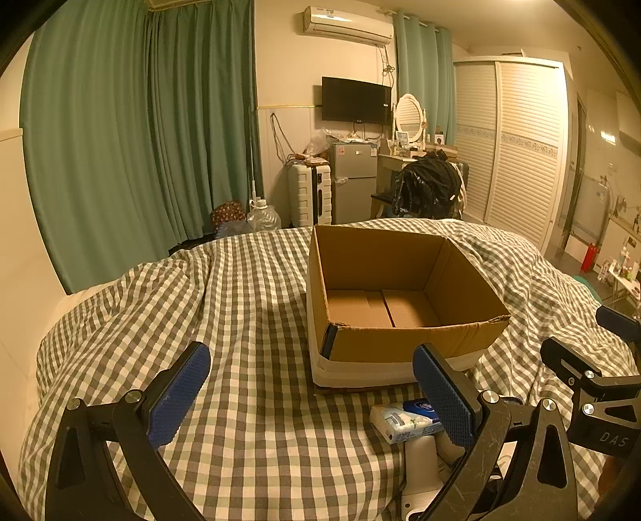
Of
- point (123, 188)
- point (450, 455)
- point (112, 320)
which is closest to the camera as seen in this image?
point (450, 455)

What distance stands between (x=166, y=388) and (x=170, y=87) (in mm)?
2471

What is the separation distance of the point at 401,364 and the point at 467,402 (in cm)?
18.3

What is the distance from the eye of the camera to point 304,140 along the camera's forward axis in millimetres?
2042

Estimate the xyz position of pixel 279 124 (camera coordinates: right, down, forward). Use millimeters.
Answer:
(-292, -1346, 1921)

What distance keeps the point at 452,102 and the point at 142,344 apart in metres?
3.372

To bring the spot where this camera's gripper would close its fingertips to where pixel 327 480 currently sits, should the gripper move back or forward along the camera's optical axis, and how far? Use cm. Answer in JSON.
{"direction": "forward", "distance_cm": 3.1}

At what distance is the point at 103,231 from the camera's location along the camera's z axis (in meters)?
0.821

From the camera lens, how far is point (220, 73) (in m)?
1.565

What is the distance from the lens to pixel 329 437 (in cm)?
20.6

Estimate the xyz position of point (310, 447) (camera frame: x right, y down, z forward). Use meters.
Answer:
(-0.002, 0.165, 0.192)

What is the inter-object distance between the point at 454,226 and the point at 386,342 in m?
0.617

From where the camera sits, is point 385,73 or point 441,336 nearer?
point 441,336

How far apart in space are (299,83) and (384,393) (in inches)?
94.89

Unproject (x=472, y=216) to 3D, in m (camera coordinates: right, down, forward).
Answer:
(1.890, -0.669, 2.384)

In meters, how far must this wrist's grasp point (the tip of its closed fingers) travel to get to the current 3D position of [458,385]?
0.081

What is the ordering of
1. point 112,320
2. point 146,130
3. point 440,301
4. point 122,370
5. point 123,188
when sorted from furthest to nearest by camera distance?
point 146,130 > point 123,188 > point 440,301 > point 112,320 > point 122,370

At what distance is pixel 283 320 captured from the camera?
0.359m

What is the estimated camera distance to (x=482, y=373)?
0.254 metres

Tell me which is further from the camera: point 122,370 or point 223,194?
point 223,194

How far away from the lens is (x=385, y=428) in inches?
8.21

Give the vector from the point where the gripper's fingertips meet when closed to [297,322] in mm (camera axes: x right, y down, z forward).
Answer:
(-22, 38, 225)

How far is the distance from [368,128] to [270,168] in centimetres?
106.5

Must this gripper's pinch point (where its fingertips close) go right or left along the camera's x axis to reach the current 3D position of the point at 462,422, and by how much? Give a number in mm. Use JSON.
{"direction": "right", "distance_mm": 50}

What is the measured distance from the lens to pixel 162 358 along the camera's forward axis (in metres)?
0.253

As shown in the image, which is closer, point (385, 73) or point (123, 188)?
point (123, 188)

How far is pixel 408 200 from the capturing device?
55.50 inches
